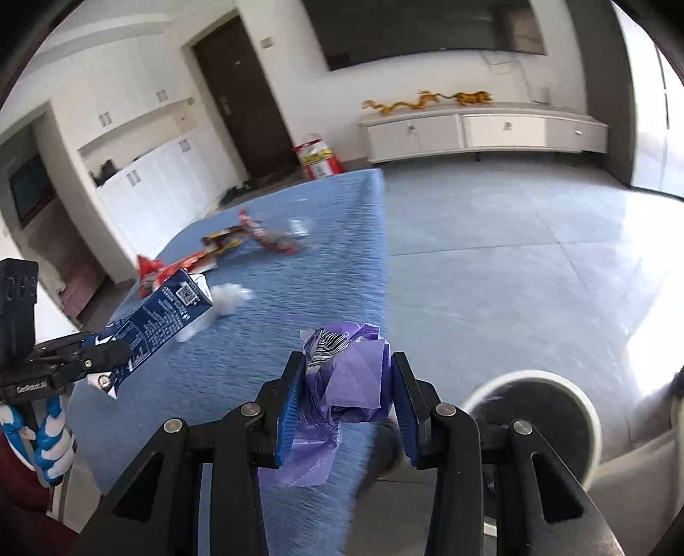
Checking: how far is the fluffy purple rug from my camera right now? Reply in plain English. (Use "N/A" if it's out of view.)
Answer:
N/A
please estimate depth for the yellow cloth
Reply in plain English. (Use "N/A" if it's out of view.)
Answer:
N/A
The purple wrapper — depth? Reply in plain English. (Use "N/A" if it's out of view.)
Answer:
The camera is separated from the purple wrapper by 8.9 cm.
